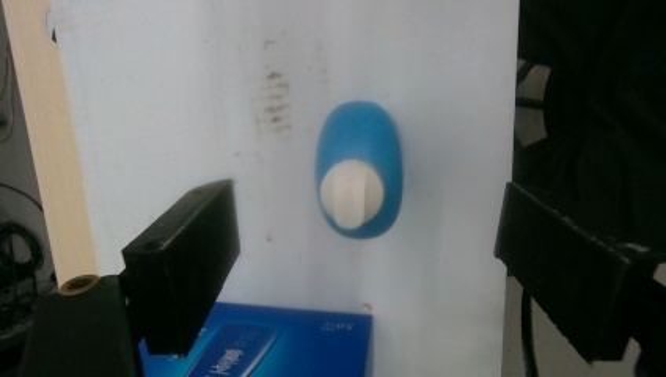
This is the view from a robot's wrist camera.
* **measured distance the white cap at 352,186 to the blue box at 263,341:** 247 mm
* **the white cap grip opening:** 31 mm
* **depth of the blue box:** 343 mm
